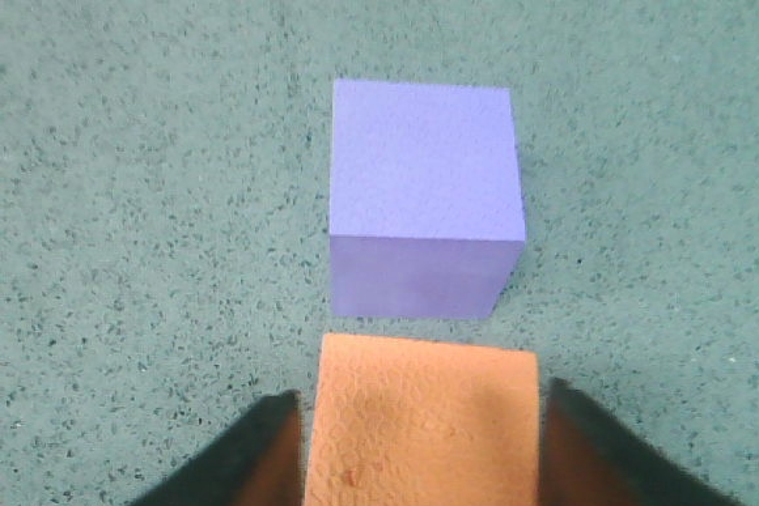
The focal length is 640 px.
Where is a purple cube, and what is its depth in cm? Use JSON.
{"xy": [425, 205], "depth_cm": 19.7}
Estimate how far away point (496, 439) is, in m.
0.165
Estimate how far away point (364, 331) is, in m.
0.241
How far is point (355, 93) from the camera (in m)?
0.214
